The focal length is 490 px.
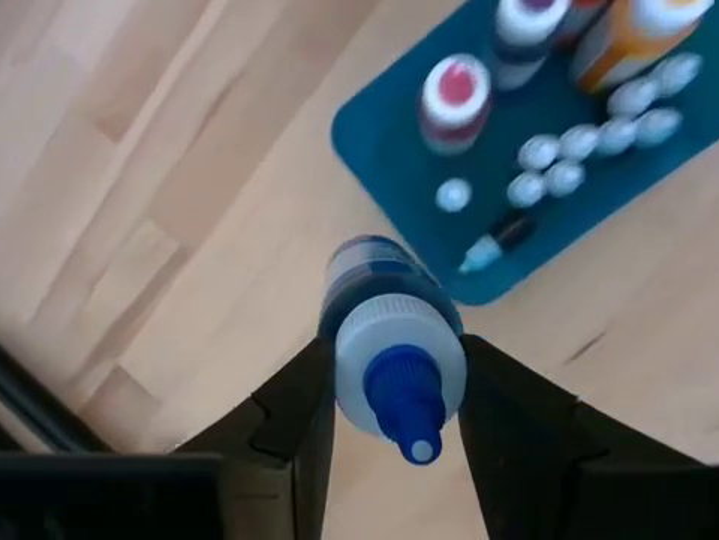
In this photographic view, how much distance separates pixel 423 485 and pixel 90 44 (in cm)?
38.9

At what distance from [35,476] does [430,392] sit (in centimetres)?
6.4

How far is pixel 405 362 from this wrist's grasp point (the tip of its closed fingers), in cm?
2.0

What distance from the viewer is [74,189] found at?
34.8cm

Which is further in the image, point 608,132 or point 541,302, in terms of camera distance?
point 541,302

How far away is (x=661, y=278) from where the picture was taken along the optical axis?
30.7cm

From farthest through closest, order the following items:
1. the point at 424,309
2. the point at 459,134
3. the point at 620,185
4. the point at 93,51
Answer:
the point at 93,51 → the point at 620,185 → the point at 459,134 → the point at 424,309

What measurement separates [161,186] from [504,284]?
246 millimetres

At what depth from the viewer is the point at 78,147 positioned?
0.34m

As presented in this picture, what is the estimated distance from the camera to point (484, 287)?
0.32m

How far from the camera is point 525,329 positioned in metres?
0.32

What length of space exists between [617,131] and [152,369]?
1.106ft

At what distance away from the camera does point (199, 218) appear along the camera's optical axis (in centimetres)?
33.9

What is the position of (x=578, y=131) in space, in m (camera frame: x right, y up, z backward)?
(0.117, 0.074, -0.264)

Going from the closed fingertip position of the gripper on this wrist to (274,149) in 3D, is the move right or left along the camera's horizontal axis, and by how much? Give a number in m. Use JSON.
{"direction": "left", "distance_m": 0.062}

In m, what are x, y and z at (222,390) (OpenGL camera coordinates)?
(-0.099, -0.087, -0.345)

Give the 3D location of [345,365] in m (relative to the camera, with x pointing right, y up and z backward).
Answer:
(-0.003, -0.019, -0.095)

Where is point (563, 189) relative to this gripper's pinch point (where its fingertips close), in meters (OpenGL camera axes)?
(0.106, 0.064, -0.159)

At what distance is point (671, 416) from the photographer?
31.1cm

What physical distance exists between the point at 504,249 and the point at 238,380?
0.20m

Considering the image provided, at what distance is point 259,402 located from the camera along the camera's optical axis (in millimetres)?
72

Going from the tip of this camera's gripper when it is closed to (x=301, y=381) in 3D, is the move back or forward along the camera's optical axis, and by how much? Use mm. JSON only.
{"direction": "back", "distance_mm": 30}

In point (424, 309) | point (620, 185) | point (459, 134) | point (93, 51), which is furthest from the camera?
point (93, 51)

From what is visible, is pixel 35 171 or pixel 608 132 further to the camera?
pixel 35 171

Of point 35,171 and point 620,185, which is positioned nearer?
point 620,185

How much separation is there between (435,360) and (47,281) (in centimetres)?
36.6

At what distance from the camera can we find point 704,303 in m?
0.30
